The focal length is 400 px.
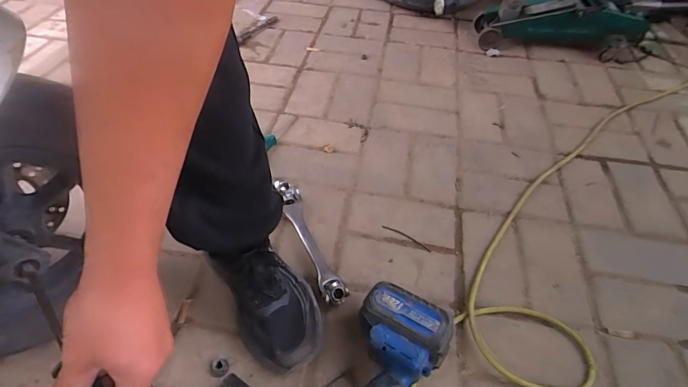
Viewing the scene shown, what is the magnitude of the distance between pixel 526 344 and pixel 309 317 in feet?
0.998

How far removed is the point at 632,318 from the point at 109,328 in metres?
0.731

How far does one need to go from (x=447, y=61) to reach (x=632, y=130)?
0.446 m

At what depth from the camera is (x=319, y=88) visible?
96.1 cm

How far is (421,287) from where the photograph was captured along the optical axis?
621 mm

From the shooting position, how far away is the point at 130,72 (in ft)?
0.705

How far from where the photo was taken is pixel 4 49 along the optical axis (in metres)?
0.333

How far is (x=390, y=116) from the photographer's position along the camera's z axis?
2.954 feet

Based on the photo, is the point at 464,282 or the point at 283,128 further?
the point at 283,128

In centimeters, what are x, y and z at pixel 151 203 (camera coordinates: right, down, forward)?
(-12.2, 0.6, 25.3)

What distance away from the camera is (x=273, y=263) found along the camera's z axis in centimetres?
54.3

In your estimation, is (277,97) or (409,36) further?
(409,36)

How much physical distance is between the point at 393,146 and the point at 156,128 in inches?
24.56

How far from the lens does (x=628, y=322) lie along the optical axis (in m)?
0.648

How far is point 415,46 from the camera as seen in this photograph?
109.0 cm

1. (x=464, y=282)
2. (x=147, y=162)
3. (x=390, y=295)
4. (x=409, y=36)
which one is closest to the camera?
(x=147, y=162)

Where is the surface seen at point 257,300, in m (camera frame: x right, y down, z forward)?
(-0.112, 0.139, 0.519)

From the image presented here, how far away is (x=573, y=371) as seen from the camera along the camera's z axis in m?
0.534

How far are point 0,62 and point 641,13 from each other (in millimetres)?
1150

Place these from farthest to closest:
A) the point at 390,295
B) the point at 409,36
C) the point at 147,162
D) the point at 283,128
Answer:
the point at 409,36 → the point at 283,128 → the point at 390,295 → the point at 147,162

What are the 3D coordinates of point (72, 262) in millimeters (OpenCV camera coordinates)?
(-352, 90, 518)

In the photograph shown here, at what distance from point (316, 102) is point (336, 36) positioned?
1.056ft

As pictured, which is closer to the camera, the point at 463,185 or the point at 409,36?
the point at 463,185
